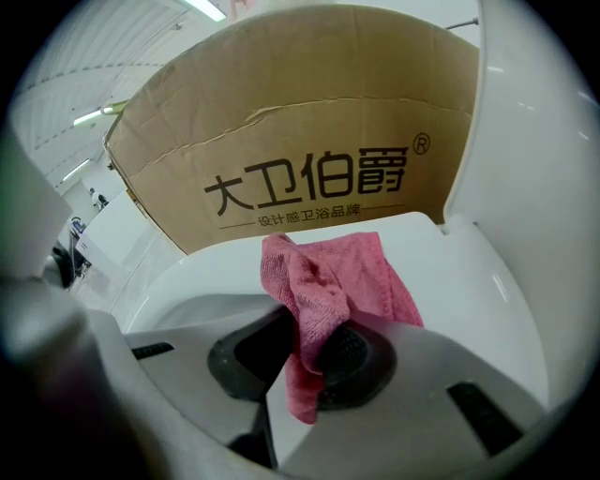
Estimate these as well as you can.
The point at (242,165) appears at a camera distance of 19.4 centimeters.
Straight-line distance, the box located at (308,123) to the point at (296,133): 2.1 centimeters.
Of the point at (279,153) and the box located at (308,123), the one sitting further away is the point at (279,153).
